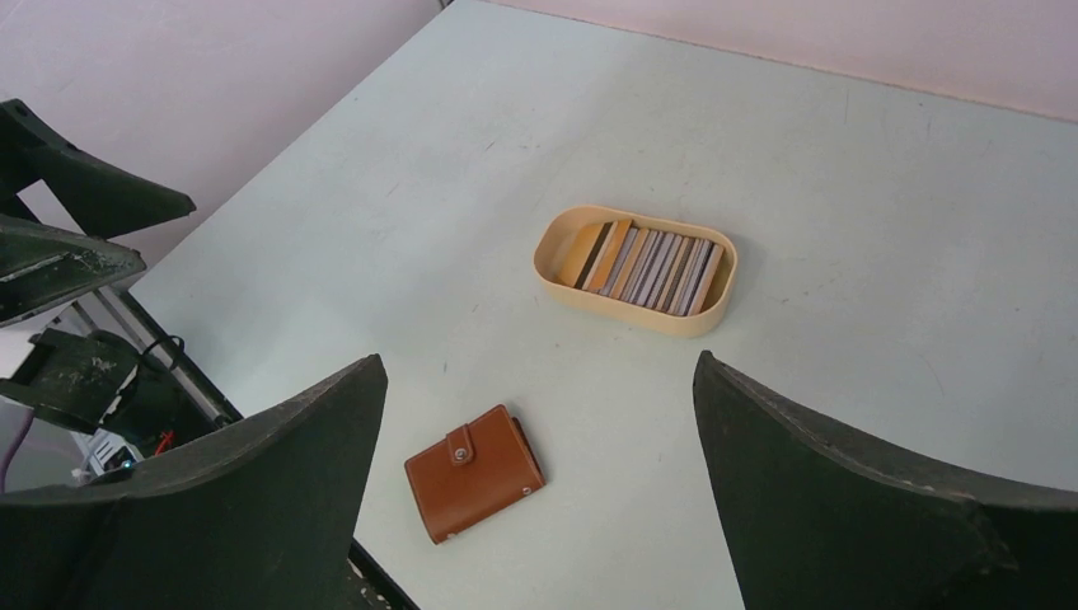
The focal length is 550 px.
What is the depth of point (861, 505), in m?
0.07
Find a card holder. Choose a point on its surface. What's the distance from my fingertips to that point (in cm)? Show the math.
Where the fingertips would meet: pixel (537, 367), depth ~ 14.9 cm
Card holder: pixel (477, 470), depth ~ 46.5 cm
Forward = object depth - fingertip depth = 46.5 - 14.9 = 31.6 cm
Right of the fingertips ~ -5.5 cm
Down from the fingertips ~ 12.4 cm
Straight-line distance = sqrt(forward**2 + right**2 + down**2) = sqrt(31.6**2 + (-5.5)**2 + 12.4**2) = 34.4 cm
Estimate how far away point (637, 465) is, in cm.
45.3
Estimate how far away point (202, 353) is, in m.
0.65
